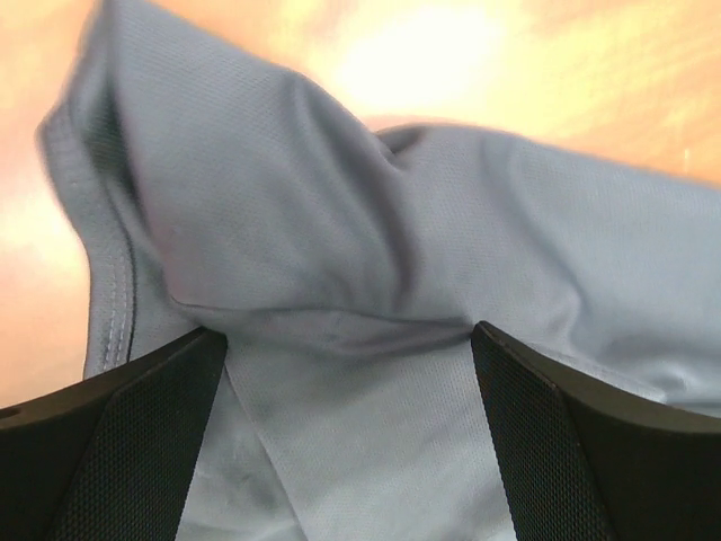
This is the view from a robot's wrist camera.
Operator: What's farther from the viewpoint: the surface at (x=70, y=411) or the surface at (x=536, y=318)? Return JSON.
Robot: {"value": "surface at (x=536, y=318)"}
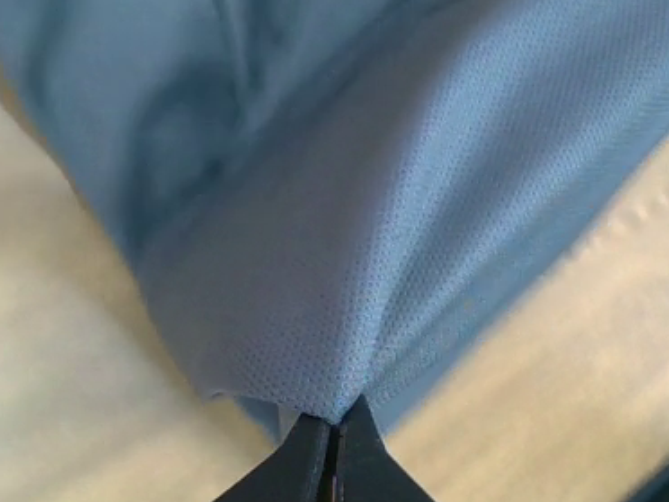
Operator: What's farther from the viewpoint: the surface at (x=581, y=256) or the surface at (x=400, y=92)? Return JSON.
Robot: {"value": "surface at (x=581, y=256)"}
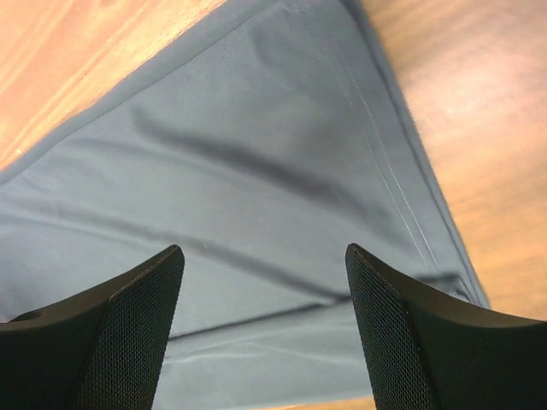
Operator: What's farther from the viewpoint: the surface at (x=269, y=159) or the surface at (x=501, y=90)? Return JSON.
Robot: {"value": "surface at (x=269, y=159)"}
